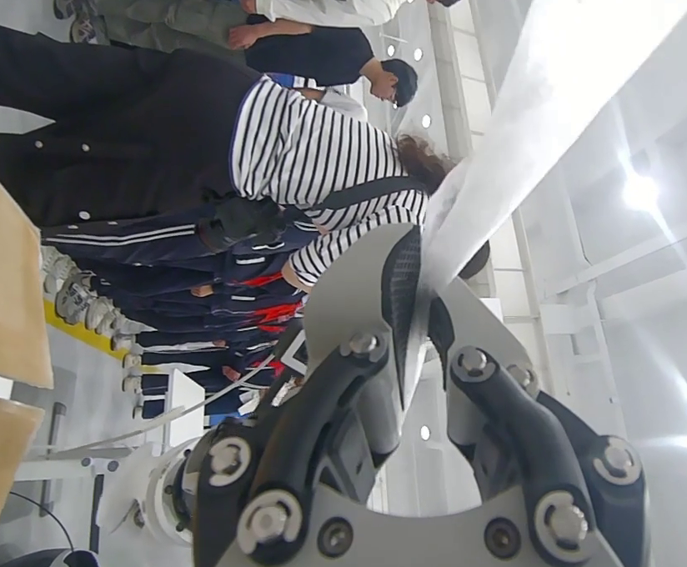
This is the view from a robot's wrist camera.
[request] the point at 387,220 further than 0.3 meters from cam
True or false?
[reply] true
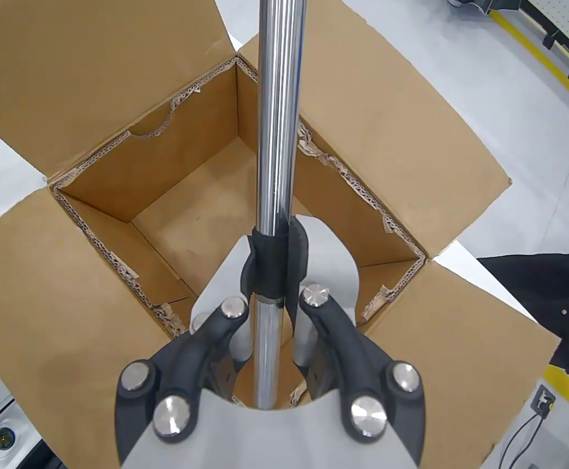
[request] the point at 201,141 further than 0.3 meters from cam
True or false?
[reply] true
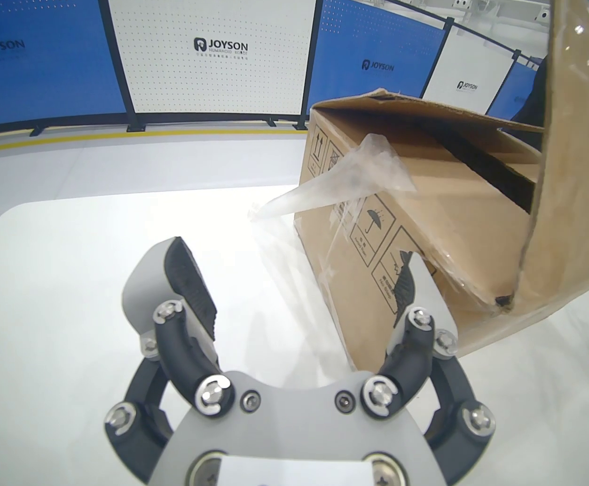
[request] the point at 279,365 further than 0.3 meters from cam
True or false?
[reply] false
